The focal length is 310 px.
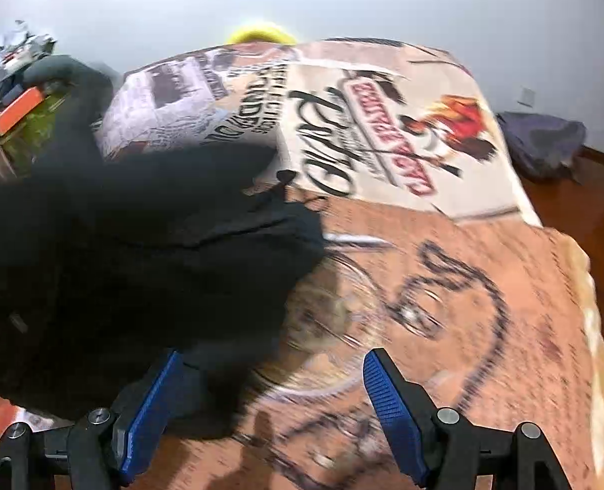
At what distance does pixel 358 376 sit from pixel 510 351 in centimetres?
10.6

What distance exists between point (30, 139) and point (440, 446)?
179.1 centimetres

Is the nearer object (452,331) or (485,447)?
(485,447)

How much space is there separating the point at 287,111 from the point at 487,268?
377 mm

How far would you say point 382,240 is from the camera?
284 mm

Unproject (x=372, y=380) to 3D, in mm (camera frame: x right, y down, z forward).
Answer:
(26, 47, 100)

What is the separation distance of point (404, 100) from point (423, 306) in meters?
0.38

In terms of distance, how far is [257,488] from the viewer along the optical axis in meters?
0.13

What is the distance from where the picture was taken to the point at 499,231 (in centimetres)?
27.5

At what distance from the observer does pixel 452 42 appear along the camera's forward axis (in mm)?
1006

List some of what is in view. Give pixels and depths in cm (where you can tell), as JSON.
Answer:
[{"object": "bed cover", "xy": [455, 296], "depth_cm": 21.7}, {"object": "dark bag", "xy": [541, 141]}, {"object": "garment", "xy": [140, 256]}]

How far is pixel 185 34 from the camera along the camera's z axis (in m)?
1.12

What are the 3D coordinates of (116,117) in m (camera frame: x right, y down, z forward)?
(-0.349, -0.259, 0.487)

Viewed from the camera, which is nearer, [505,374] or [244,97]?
[505,374]

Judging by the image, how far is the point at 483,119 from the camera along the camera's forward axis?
1.464 ft

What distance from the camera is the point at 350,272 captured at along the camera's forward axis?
0.856ft

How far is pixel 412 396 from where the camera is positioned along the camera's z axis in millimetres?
78

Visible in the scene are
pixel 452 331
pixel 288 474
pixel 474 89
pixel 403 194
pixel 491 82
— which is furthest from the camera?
pixel 491 82
